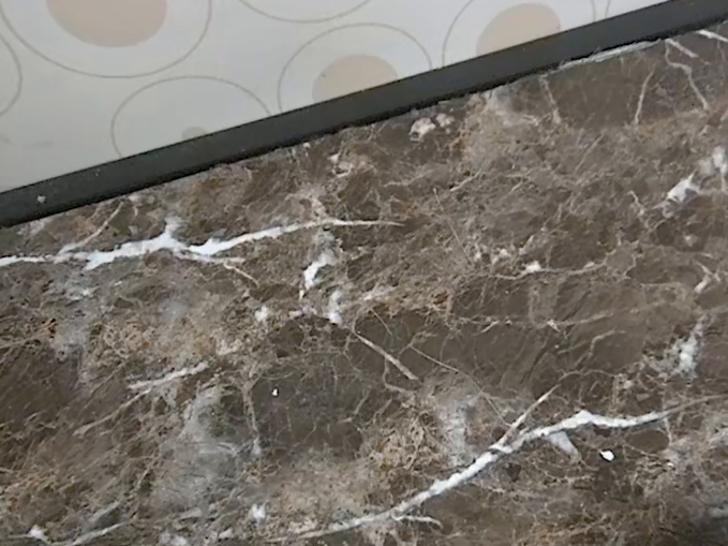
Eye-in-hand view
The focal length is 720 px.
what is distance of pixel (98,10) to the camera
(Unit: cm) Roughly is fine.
Its depth is about 40 centimetres.
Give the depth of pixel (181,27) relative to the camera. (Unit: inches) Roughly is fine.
That's 17 inches.
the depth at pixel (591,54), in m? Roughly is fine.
Maybe 0.45 metres.
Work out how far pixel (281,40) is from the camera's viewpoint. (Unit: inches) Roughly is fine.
That's 17 inches.
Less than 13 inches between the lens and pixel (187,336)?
Nope.
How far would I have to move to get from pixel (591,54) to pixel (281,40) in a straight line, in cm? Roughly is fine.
~19 centimetres
